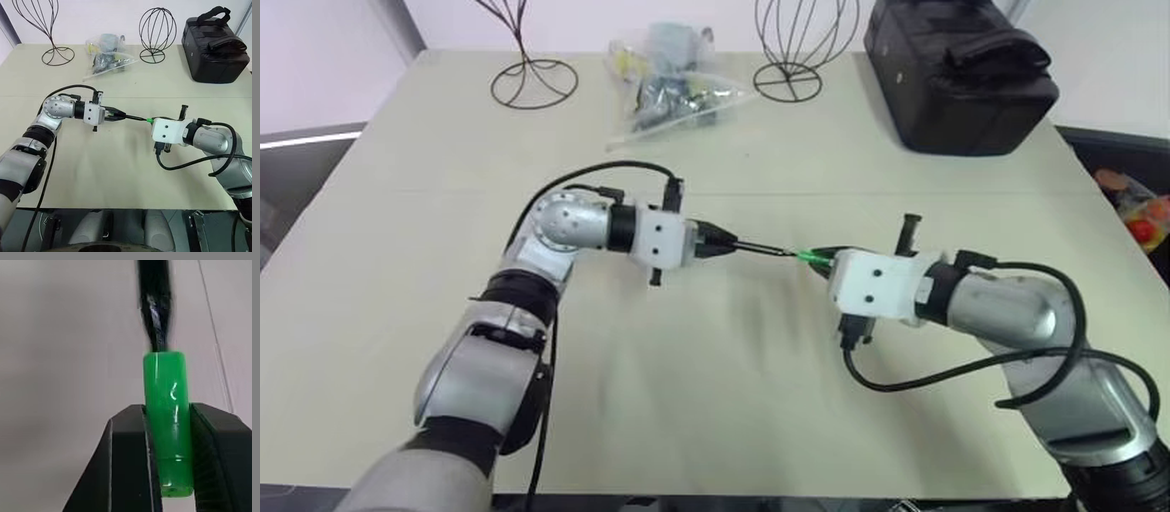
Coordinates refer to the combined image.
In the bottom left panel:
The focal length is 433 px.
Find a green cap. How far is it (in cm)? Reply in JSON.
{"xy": [169, 420], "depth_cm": 9.6}
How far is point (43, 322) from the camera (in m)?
0.202
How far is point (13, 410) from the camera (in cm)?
18.0
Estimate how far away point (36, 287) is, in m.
0.203
